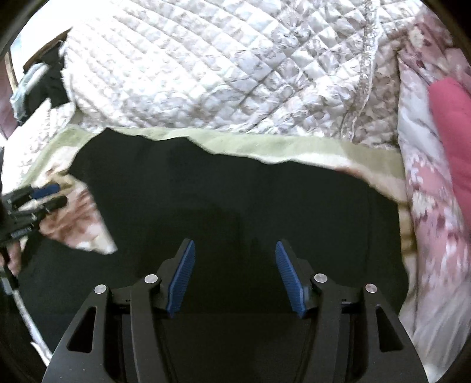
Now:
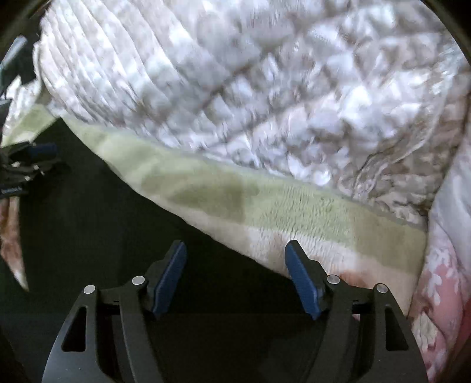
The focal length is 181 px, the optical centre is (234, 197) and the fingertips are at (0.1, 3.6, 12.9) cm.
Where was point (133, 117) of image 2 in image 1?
[185, 119]
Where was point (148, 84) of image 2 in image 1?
[205, 93]
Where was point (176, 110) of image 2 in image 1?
[223, 108]
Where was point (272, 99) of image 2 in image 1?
[280, 94]
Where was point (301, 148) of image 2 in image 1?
[302, 118]
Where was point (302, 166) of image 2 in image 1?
[305, 131]
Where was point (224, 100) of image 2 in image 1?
[253, 99]
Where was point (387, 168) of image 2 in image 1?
[358, 120]
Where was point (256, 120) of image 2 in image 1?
[273, 107]
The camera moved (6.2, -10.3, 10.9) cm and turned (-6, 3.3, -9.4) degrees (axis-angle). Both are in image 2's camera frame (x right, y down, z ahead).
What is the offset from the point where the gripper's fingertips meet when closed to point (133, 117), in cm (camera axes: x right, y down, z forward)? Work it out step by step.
Same point in image 1: (185, 119)
Lens distortion: too large to triangulate
Depth ≈ 22.0 cm
Right of the camera ≈ -15.0 cm
Down from the camera ≈ -11.9 cm
From the fingertips = (right, down, depth) - fingertips = (-15.0, -11.9, 22.0) - (0.1, 3.6, 12.9) = (-15.1, -15.5, 9.1) cm
Between the fingers? no
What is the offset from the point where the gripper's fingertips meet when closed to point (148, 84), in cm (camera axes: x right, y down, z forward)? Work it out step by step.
Same point in image 1: (205, 93)
Lens distortion: too large to triangulate
Depth ≈ 17.3 cm
Right of the camera ≈ -10.5 cm
Down from the camera ≈ -13.8 cm
From the fingertips = (right, down, depth) - fingertips = (-10.5, -13.8, 17.3) - (0.1, 3.6, 12.9) = (-10.6, -17.4, 4.4) cm
Between the fingers? no
